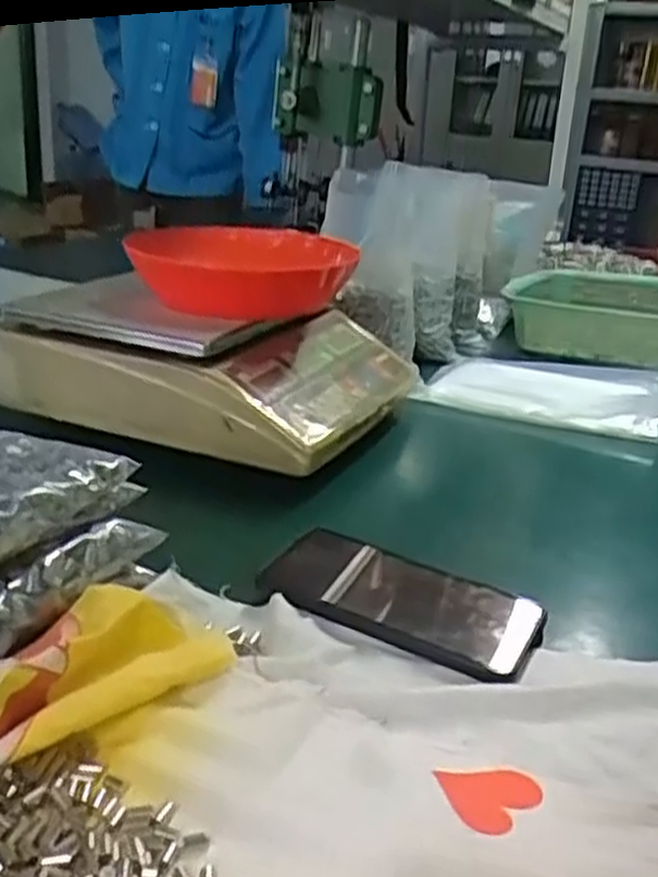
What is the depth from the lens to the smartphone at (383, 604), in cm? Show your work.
Edge pixels: (273, 559), (536, 648)
Physical size across the line of sight ≈ 16.7 cm
Apparent size = √((536 - 273)² + (648 - 559)²) = 278 px
Focal length ≈ 860 px
Distance from the camera = focal length · physical size / apparent size = 860 · 16.7 / 278 = 51.7 cm
